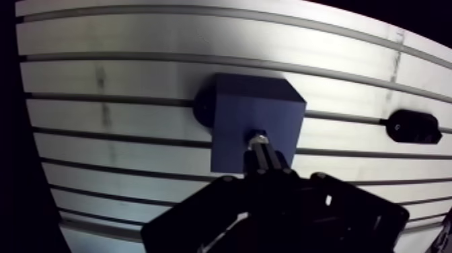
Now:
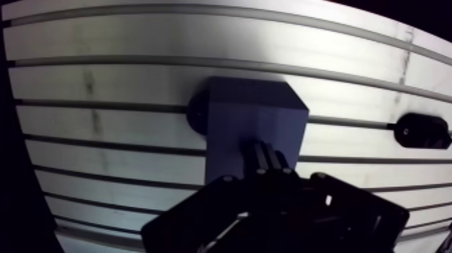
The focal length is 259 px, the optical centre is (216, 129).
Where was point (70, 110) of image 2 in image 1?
[80, 104]
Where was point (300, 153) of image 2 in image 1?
[298, 146]
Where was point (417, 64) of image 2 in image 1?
[407, 63]
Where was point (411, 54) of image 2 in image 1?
[402, 54]
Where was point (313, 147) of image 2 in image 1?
[310, 140]
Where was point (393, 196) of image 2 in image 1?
[386, 190]
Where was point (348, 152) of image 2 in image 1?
[342, 145]
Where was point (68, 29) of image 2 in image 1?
[82, 26]
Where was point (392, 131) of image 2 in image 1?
[384, 126]
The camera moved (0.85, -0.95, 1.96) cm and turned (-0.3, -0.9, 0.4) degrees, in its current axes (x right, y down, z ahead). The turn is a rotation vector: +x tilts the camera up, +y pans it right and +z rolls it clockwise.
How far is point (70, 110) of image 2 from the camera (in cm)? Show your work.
In image 1: (80, 104)
Lens distortion: too large to triangulate
Depth: about 26.1 cm
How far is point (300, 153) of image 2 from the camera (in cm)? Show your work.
In image 1: (298, 146)
Lens distortion: small
With the camera's turn undone = (298, 146) rotated by (0.3, 0.9, -0.4) degrees = (303, 144)
Disparity in y = 144 - 153 = -9 px, too small to triangulate
Depth: about 28.1 cm
